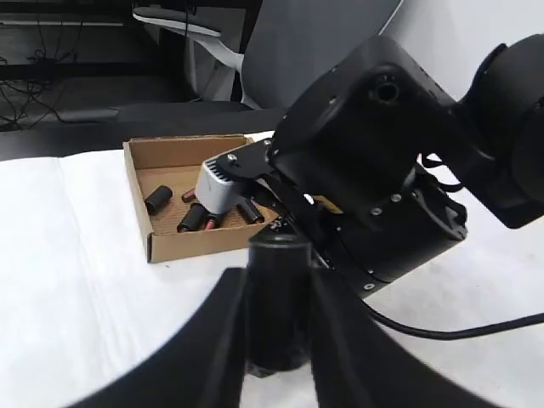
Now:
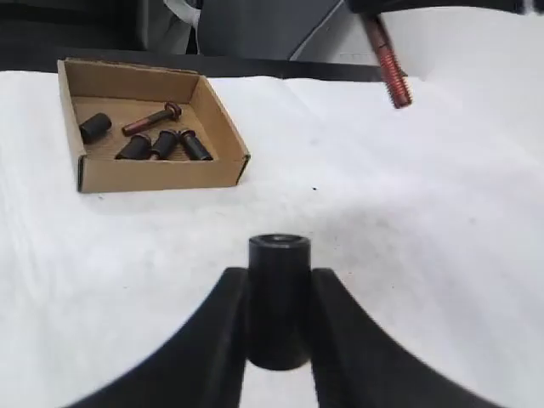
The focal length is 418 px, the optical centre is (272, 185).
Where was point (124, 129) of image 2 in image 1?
[183, 197]
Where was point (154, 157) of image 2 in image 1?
[211, 223]
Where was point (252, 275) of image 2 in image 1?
on the gripper
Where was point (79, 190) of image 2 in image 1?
[149, 261]
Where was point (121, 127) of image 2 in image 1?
[180, 194]
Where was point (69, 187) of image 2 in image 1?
[140, 258]
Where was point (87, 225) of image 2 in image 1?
[158, 295]
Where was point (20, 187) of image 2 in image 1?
[100, 263]
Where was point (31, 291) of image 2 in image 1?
[115, 364]
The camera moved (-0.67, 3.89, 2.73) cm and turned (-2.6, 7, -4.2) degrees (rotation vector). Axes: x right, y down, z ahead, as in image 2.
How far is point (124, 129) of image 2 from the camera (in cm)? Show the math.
Same point in image 1: (183, 197)
Lens distortion: small
With the camera's turn undone = (183, 197) rotated by (2.6, -7, 4.2) degrees = (128, 169)
Disparity in y = 169 - 129 = 40 px
Pixels from centre = 169 - 185 = -16 px
Depth = (focal length × move down - pixels from centre × move ahead) / disparity = (418 × 3.89 - (-16) × 2.73) / 40 = (1626.02 - (-43.68)) / 40 = 1669.7 / 40 = 41.7 cm
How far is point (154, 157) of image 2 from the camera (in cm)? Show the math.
Same point in image 1: (211, 223)
Lens distortion: small
With the camera's turn undone = (211, 223) rotated by (2.6, -7, 4.2) degrees = (156, 198)
Disparity in y = 198 - 157 = 41 px
Pixels from centre = 198 - 185 = 13 px
Depth = (focal length × move down - pixels from centre × move ahead) / disparity = (418 × 3.89 - 13 × 2.73) / 41 = (1626.02 - 35.49) / 41 = 1590.53 / 41 = 38.8 cm
